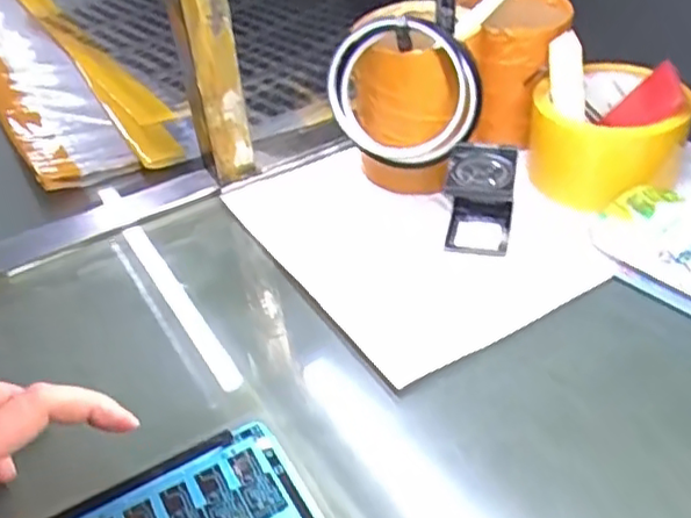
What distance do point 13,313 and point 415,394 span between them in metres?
0.263

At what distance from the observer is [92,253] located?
1.524ft

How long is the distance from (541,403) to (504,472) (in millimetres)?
39

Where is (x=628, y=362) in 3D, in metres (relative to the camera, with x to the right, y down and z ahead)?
(0.137, 0.050, 0.347)

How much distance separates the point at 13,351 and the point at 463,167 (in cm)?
31.2

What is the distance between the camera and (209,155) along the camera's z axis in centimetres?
51.4

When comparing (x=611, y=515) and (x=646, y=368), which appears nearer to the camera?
(x=611, y=515)

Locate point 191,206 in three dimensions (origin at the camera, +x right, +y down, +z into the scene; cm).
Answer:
(-10.8, -3.7, 50.1)

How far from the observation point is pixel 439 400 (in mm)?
347

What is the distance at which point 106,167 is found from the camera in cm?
53.5

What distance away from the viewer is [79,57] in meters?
0.882

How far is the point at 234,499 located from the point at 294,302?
291mm

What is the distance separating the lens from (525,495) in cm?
30.7

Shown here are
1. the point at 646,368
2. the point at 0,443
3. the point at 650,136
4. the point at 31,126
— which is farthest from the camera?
the point at 31,126

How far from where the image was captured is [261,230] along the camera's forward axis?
53.6cm

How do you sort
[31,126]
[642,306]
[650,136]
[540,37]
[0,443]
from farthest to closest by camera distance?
[31,126], [540,37], [650,136], [642,306], [0,443]

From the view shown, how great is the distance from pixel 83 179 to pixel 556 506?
40.3 centimetres

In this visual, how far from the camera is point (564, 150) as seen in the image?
45.4cm

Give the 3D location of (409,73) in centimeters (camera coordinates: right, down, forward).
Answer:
(3.9, -11.2, 43.3)

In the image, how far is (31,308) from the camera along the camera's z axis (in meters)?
0.454

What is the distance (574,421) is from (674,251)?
119 millimetres

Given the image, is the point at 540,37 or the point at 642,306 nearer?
the point at 642,306

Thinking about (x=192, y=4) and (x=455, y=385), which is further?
(x=192, y=4)
